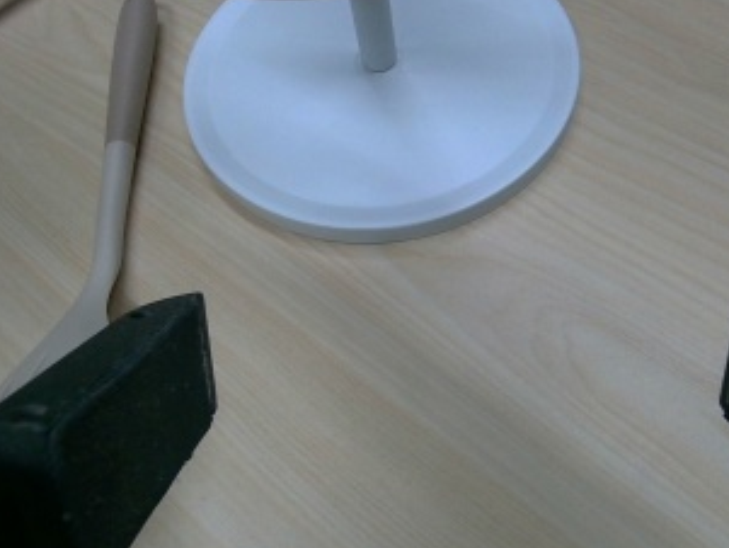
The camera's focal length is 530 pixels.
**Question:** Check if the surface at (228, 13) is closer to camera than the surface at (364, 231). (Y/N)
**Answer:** N

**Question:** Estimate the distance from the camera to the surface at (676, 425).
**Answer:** ~19.2 centimeters

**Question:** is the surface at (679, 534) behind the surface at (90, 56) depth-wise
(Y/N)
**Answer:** N

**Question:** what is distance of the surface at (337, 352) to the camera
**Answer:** ~22.5 centimeters

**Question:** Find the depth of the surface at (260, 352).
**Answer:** ~23.1 centimeters

